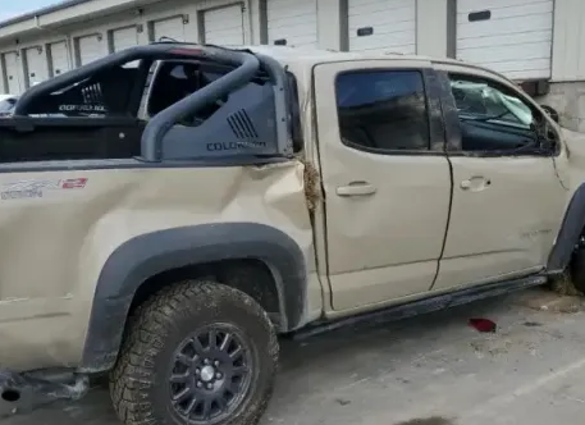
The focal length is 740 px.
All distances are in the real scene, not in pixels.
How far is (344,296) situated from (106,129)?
2.01 m

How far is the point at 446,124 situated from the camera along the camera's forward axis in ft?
14.2

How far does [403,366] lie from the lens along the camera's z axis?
4451mm

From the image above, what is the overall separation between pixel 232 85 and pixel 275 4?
1861 cm

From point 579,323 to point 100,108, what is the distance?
3.54 m

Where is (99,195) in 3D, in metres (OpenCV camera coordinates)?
(-0.78, -0.07, 2.92)

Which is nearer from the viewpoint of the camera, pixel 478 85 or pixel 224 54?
pixel 224 54

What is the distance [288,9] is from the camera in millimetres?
20938

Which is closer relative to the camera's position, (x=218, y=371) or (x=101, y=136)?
(x=218, y=371)

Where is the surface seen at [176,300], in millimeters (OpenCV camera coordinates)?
(-513, 386, 3201)

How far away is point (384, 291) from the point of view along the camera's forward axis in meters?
4.11

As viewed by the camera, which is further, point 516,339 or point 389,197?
point 516,339

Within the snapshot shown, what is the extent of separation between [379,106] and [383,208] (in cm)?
56

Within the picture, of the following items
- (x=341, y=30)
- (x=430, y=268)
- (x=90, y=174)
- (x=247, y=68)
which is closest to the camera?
(x=90, y=174)

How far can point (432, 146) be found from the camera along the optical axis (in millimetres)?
4231

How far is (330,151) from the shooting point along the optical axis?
12.3 feet

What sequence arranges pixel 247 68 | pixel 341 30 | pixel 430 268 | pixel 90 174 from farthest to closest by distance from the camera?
1. pixel 341 30
2. pixel 430 268
3. pixel 247 68
4. pixel 90 174

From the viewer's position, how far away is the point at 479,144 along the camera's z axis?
4.59 metres

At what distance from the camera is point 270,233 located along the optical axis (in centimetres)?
346

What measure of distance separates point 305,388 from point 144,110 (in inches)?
81.4

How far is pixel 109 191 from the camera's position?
9.69ft

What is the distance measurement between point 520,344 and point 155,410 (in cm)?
261

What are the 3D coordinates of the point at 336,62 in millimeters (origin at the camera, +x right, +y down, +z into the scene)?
(224, -782, 3888)
